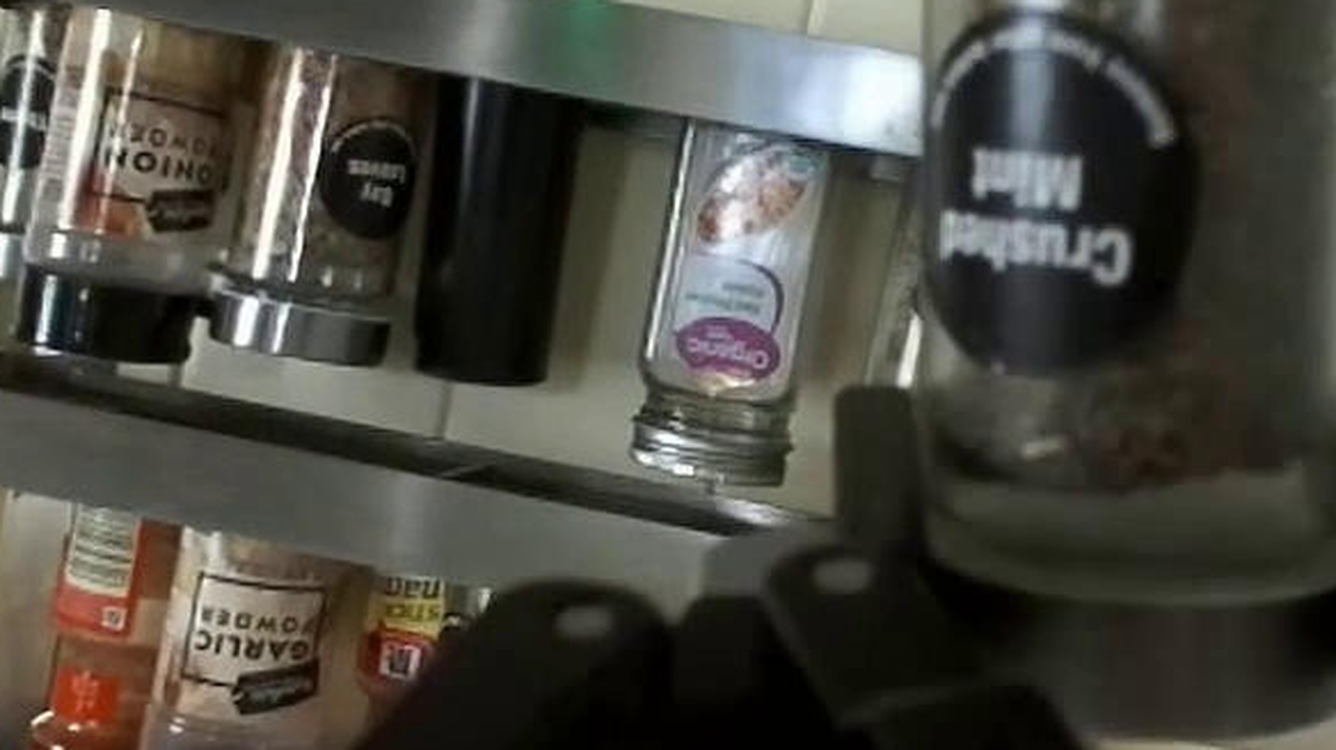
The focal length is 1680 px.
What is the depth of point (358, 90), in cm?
43.0
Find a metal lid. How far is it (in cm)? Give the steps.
Pixel: (314, 332)
Endpoints: (210, 316), (387, 342)
Size in the image = √((387 − 210)² + (342 − 316)²) = 179 px
Real size ≈ 4.4 cm
Distance = focal length × real size / size in the image = 1680 × 4.4 / 179 = 41.3 cm
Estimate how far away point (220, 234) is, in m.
0.447
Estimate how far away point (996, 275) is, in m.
0.143
